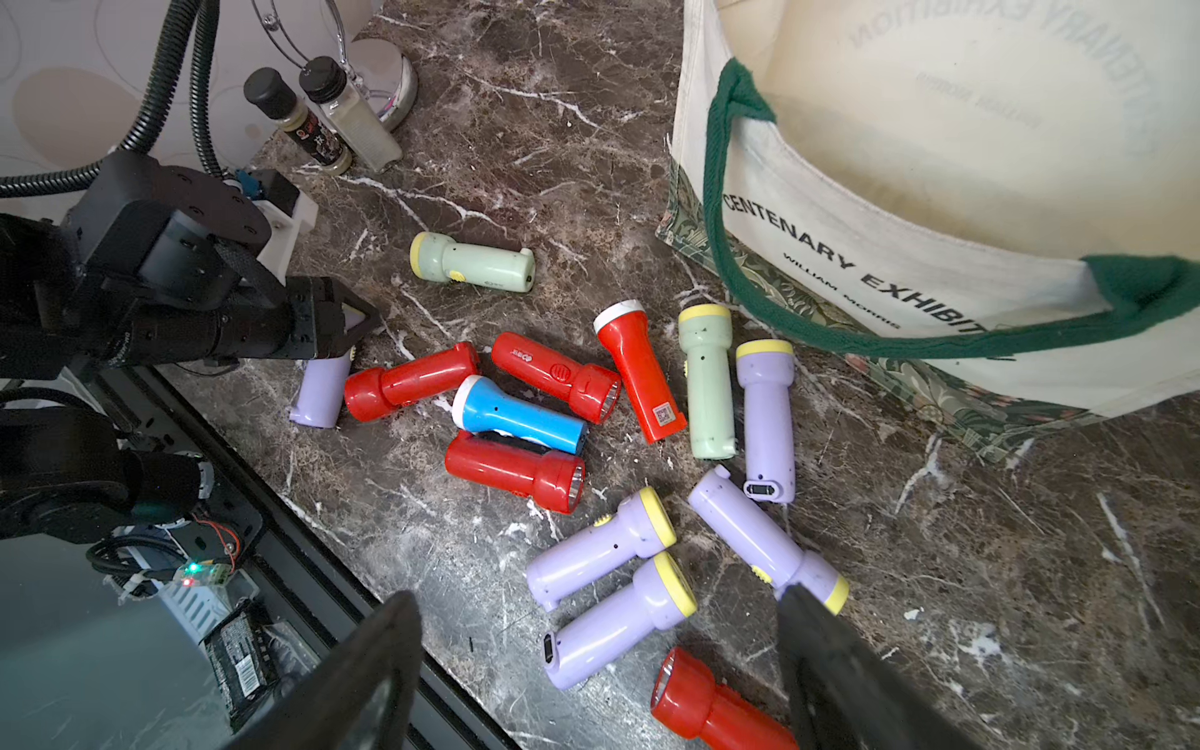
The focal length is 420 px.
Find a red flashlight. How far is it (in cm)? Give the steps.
Location: (381, 389)
Endpoints: (346, 402), (478, 358)
Apparent size = √((478 − 346)² + (402 − 358)²) = 139 px
Actual size ≈ 12.6 cm
Depth = focal length × actual size / apparent size = 420 × 12.6 / 139 = 38.1 cm
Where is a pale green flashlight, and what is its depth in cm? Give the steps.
Location: (444, 261)
Endpoints: (410, 253), (534, 273)
Apparent size = √((534 − 410)² + (273 − 253)²) = 126 px
Actual size ≈ 12.5 cm
Depth = focal length × actual size / apparent size = 420 × 12.5 / 126 = 41.7 cm
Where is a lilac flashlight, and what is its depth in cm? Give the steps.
Location: (630, 535)
Endpoints: (529, 586), (665, 512)
Apparent size = √((665 − 529)² + (586 − 512)²) = 155 px
Actual size ≈ 12.1 cm
Depth = focal length × actual size / apparent size = 420 × 12.1 / 155 = 32.8 cm
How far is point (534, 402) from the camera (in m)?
0.408
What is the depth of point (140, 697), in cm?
38.4
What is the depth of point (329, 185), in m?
0.514
